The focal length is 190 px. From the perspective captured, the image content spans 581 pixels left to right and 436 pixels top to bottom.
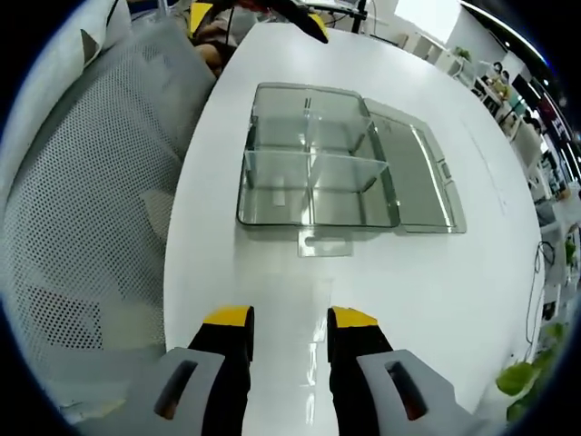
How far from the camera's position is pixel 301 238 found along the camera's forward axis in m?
0.121

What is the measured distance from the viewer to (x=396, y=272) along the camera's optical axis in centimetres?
16.2

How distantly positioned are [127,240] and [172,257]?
5.0cm

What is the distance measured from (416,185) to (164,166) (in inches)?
11.10

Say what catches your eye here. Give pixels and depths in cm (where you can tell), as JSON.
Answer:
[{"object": "box", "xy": [271, 215], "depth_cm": 16.9}, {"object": "chair", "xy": [82, 208]}]

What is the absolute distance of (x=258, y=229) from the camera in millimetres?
120

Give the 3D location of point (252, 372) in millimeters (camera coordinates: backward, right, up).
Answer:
(-123, -33, -128)

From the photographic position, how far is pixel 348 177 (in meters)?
0.162

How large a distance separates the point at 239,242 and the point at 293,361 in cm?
11.5

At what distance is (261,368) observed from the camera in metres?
0.126

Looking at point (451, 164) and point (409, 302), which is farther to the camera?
point (451, 164)

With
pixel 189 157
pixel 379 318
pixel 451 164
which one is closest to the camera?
pixel 379 318

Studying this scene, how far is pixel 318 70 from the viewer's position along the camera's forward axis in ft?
0.877

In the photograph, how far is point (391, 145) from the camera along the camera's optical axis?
0.593 ft

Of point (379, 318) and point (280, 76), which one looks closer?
point (379, 318)

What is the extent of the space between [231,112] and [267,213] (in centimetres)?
15.2

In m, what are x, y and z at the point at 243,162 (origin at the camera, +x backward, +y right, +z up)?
(-0.129, -0.034, 0.043)

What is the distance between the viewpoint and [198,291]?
0.143 m
